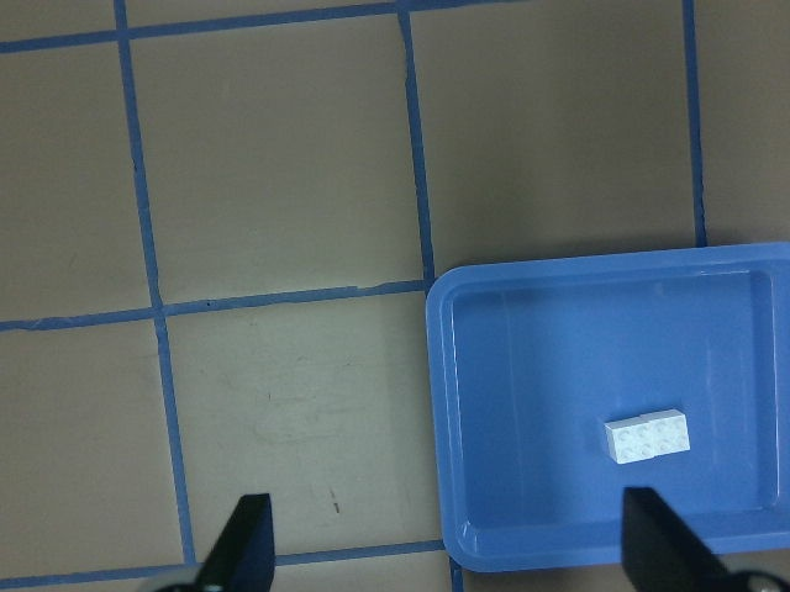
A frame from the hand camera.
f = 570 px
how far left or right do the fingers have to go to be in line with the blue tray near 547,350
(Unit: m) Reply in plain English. For the fingers to line up with the blue tray near 547,350, the hand should shift 0.117m right.
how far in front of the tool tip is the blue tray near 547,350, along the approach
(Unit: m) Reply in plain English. The fingertips would draw even with the blue tray near 547,350 after a forward move of 0.346m.
